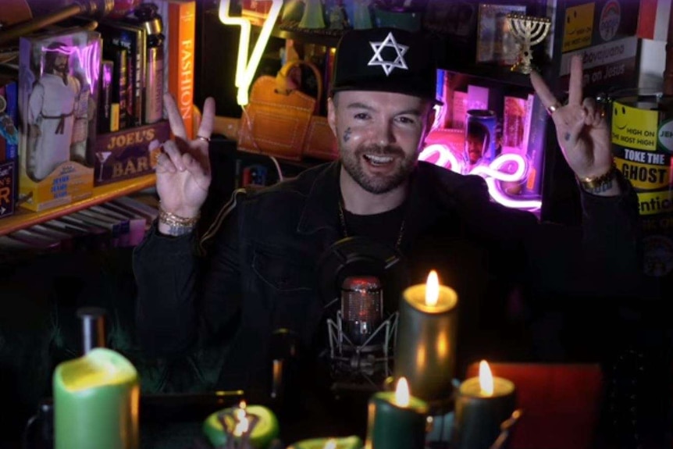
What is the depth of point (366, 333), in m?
1.585
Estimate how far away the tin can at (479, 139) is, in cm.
288.7
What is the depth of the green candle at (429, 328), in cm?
118.8
